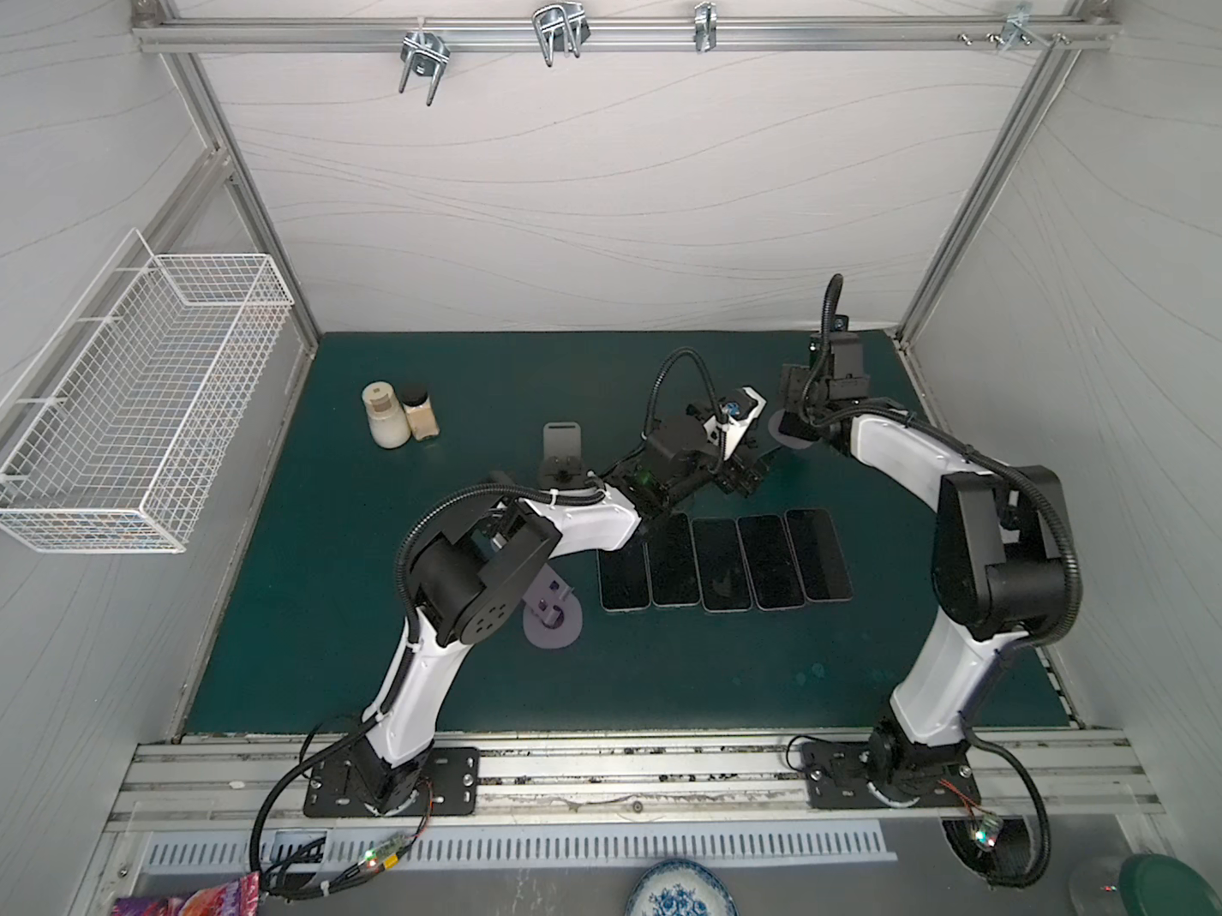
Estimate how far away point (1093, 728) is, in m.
0.83
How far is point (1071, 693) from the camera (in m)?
0.87
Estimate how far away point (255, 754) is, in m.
0.78
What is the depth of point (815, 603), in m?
0.90
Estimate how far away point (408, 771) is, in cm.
65.0
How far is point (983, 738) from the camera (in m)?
0.65
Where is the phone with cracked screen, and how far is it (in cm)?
(766, 543), 94.6 cm
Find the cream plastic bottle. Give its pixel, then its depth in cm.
(390, 428), 105.1 cm
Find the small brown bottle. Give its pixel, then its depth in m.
(417, 404), 1.013 m
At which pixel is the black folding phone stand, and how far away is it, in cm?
(667, 445), 72.1 cm
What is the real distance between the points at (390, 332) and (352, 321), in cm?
7.7
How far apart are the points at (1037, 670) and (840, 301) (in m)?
0.57
